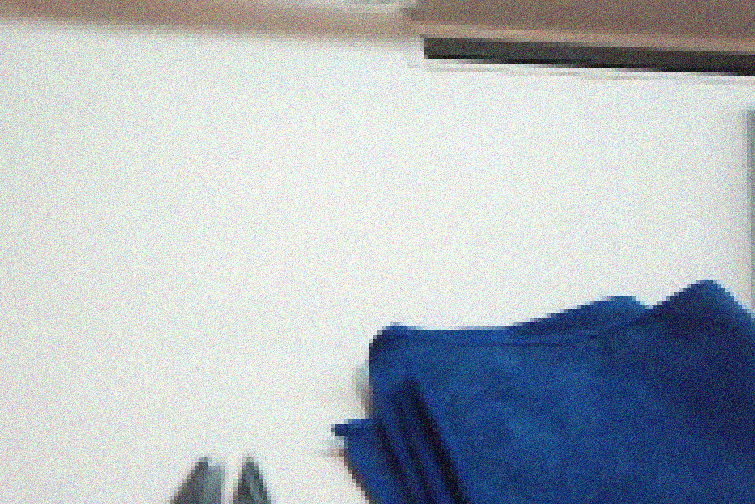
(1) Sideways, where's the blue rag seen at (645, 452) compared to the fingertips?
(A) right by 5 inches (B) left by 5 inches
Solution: A
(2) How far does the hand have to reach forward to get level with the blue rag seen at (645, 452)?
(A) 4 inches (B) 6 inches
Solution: B
